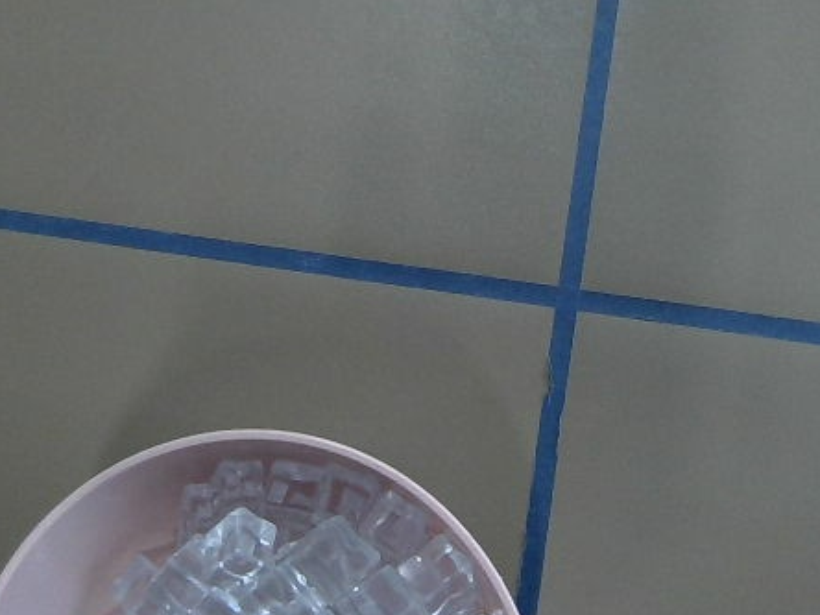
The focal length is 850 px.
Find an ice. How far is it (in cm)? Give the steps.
Position in the image: (396, 523)
Edges: (373, 504), (418, 549)
Apparent size = sqrt((418 - 373)**2 + (549 - 504)**2) = 64 px
Physical size ~ 2.5 cm
Distance from the camera = focal length * physical size / apparent size = 850 * 2.5 / 64 = 33.2 cm
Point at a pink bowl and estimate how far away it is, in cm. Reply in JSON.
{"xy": [43, 602], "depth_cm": 32.1}
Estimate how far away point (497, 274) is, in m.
0.40
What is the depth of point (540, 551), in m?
0.38
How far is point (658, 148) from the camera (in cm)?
40.1
